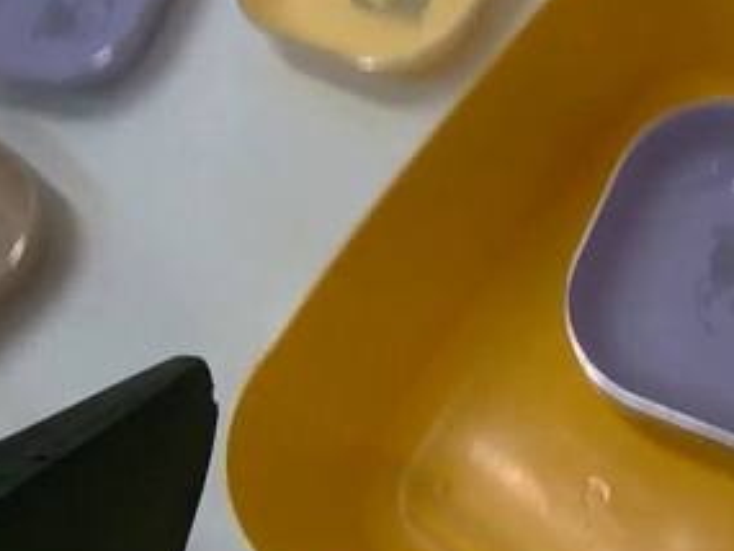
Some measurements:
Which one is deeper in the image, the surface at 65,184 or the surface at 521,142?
The surface at 65,184 is further away.
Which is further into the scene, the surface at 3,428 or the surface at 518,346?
That would be the surface at 3,428.
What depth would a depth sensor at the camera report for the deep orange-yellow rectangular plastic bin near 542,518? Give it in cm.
42.6 centimetres, roughly.
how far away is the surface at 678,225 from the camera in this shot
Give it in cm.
The camera is 43.8 centimetres from the surface at 678,225.
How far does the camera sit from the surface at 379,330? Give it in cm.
About 41.8 centimetres.
